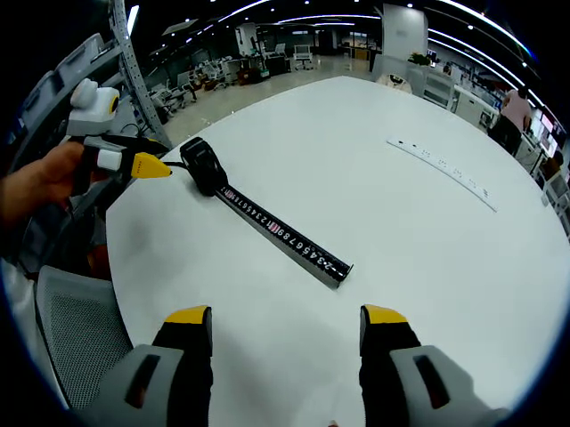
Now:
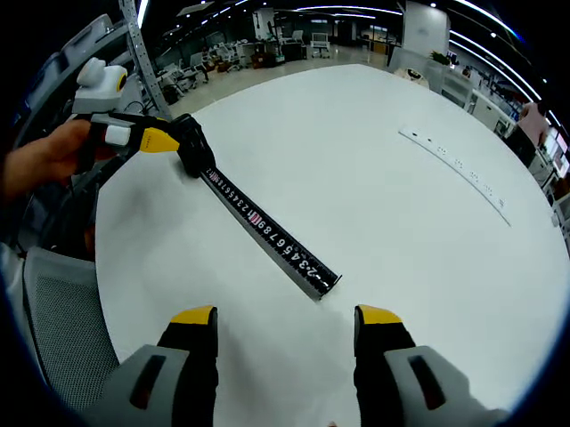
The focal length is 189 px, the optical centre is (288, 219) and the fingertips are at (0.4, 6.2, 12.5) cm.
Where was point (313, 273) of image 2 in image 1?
[329, 266]
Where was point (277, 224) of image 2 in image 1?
[294, 230]
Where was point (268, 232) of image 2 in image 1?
[287, 238]
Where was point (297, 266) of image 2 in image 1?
[315, 262]
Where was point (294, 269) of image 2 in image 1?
[313, 265]
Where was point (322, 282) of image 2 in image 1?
[338, 273]
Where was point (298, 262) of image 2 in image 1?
[316, 259]
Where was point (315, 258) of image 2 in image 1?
[330, 254]
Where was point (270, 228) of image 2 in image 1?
[288, 234]
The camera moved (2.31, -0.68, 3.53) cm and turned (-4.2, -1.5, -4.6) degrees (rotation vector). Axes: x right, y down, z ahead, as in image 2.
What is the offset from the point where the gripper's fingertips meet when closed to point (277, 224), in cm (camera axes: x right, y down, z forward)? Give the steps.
In image 1: (294, 230)
Lens distortion: small
Corrected for the turn = (294, 230) rotated by (4.2, 1.5, 4.6) degrees = (299, 217)
Disparity in x = 299 - 277 = 22 px
Pixels from centre = 299 - 288 = 11 px
Depth = (focal length * move right - pixels from centre * move ahead) / disparity = (189 * 2.31 - 11 * 3.53) / 22 = (436.59 - 38.83) / 22 = 397.76 / 22 = 18.1 cm
Right of the camera = (x - centre x) * depth / focal length = (277 - 288) * 18.1 / 189 = -1.1 cm
Down from the camera = (y - centre y) * depth / focal length = (224 - 219) * 18.1 / 189 = 0.5 cm
From the fingertips = (right, down, depth) - fingertips = (-1.1, 0.5, 18.1) - (0.4, 6.2, 12.5) = (-1.5, -5.7, 5.6) cm
Between the fingers? no
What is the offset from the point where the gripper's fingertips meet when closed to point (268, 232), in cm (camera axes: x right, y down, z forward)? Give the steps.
In image 1: (287, 238)
Lens distortion: small
Corrected for the turn = (287, 238) rotated by (4.2, 1.5, 4.6) degrees = (291, 224)
Disparity in x = 291 - 268 = 23 px
Pixels from centre = 291 - 288 = 3 px
Depth = (focal length * move right - pixels from centre * move ahead) / disparity = (189 * 2.31 - 3 * 3.53) / 23 = (436.59 - 10.59) / 23 = 426 / 23 = 18.5 cm
Right of the camera = (x - centre x) * depth / focal length = (268 - 288) * 18.5 / 189 = -2.0 cm
Down from the camera = (y - centre y) * depth / focal length = (232 - 219) * 18.5 / 189 = 1.3 cm
From the fingertips = (right, down, depth) - fingertips = (-2.0, 1.3, 18.5) - (0.4, 6.2, 12.5) = (-2.4, -4.9, 6.0) cm
Between the fingers? no
